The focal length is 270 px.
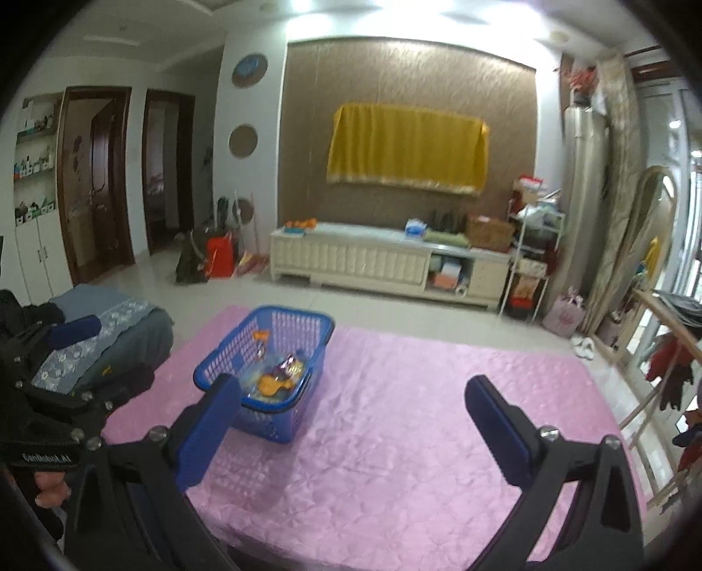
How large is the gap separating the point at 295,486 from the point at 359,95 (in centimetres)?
212.1

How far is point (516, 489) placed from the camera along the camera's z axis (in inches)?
11.50

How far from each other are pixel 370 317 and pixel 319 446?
3.932ft

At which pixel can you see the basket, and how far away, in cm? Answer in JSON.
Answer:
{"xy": [263, 382], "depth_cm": 43.0}

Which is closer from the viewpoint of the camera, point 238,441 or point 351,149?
point 238,441

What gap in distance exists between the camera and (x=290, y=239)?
1.75 meters

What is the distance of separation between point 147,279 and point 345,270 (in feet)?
5.69

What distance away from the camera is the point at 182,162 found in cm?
259.2

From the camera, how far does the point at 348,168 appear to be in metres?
1.73

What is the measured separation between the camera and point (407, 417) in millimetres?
455

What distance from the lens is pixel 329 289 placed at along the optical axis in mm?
1841

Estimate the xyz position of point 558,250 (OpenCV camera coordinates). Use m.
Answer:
(1.396, -0.329, 1.403)

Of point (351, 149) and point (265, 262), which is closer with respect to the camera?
point (351, 149)

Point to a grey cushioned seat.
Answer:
[109,324]

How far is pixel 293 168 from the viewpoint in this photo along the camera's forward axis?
187.0 centimetres

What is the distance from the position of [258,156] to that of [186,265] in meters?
1.01

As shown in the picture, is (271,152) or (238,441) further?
(271,152)

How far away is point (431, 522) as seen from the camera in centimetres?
26.9

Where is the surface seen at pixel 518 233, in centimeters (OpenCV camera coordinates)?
(108.1, -42.5, 147.3)
